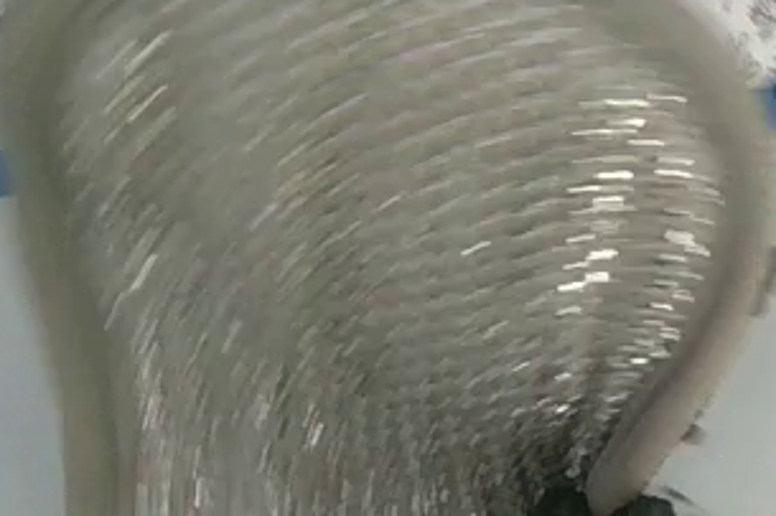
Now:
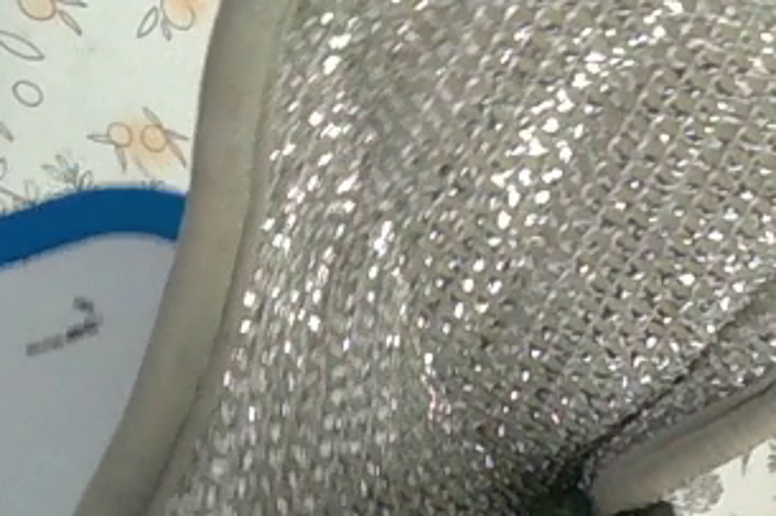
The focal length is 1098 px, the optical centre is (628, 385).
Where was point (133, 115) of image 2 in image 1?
out of view
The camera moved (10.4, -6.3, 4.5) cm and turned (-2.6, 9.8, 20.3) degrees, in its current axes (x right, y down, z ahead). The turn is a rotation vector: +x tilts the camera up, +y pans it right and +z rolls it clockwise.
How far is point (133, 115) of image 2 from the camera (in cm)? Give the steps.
Match in image 1: out of view, so can't triangulate
Estimated depth ≈ 27.9 cm
